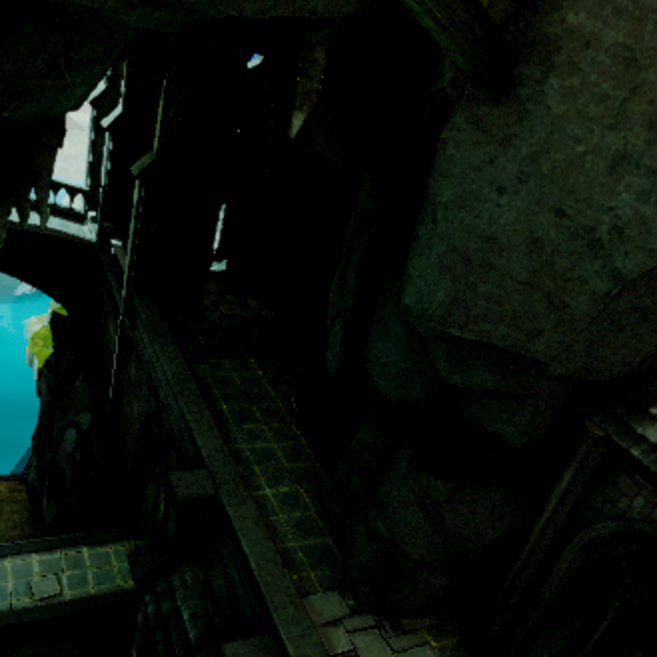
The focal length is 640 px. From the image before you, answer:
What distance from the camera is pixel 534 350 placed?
30.8 feet

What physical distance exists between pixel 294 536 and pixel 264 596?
2696 mm

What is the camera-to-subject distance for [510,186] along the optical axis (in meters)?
8.53

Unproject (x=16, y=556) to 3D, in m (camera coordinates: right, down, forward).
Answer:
(-10.19, 7.47, 20.23)

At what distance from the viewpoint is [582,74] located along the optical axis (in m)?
7.53

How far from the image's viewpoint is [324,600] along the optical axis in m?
13.2

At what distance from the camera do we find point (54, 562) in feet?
67.0

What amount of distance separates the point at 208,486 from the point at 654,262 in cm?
1040

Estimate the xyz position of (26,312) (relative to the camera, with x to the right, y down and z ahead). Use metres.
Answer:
(-22.07, -1.07, 46.13)

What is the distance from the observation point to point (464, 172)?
8789 millimetres

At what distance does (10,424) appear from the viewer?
117 feet

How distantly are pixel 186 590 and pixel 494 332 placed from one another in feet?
30.9

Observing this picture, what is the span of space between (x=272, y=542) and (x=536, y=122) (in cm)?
965

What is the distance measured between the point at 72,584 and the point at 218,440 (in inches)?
337

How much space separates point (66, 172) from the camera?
244 feet

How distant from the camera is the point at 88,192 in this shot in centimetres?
2929

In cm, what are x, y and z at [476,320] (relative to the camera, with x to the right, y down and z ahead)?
(218, -9, 957)
